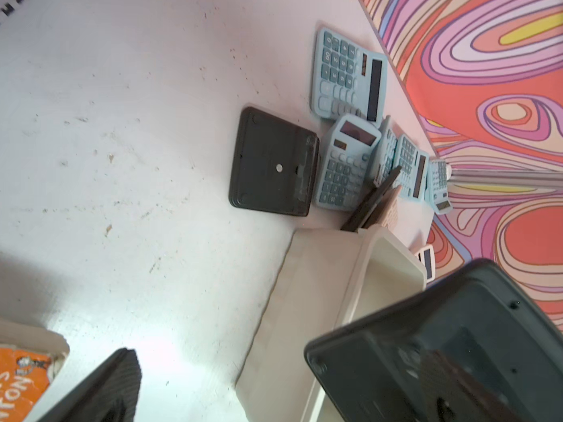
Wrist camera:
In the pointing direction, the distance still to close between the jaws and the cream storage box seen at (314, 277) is twenty-one centimetres.
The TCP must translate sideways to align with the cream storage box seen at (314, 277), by three centimetres right.
